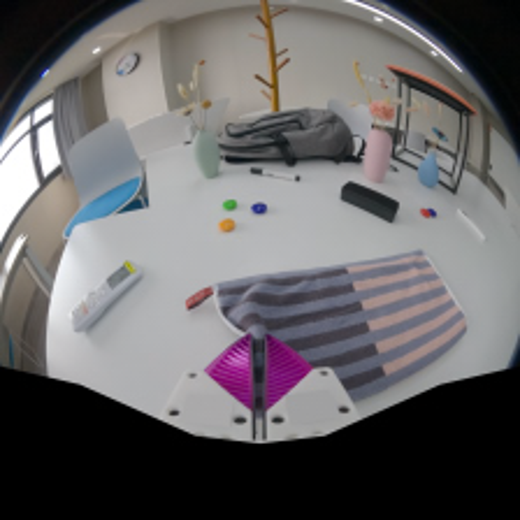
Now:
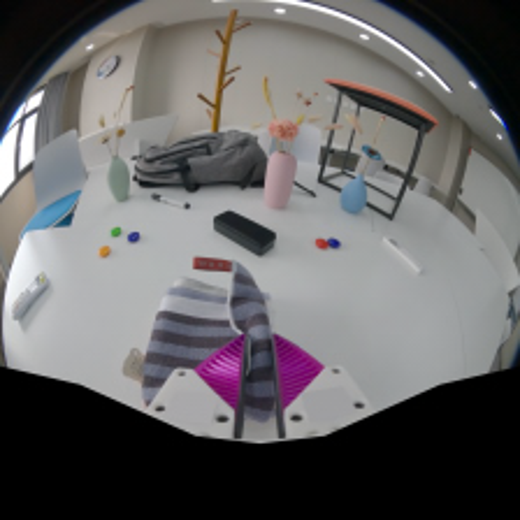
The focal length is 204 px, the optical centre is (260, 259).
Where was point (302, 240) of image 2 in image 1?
[411, 209]
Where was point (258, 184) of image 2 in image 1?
[350, 159]
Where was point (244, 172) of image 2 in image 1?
[340, 148]
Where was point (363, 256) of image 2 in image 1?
[451, 225]
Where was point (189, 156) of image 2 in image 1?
[283, 130]
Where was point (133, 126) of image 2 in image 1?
[180, 112]
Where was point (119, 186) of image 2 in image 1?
[209, 162]
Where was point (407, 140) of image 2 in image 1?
[439, 115]
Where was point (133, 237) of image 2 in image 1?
[258, 209]
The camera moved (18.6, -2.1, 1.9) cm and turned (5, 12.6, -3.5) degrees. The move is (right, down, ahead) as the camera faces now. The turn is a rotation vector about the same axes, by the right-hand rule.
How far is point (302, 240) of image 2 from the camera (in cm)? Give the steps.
In image 1: (411, 209)
Lens distortion: too large to triangulate
Depth by eye ≈ 44.7 cm
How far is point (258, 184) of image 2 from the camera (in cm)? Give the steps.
In image 1: (350, 159)
Lens distortion: too large to triangulate
Depth by eye ≈ 64.7 cm
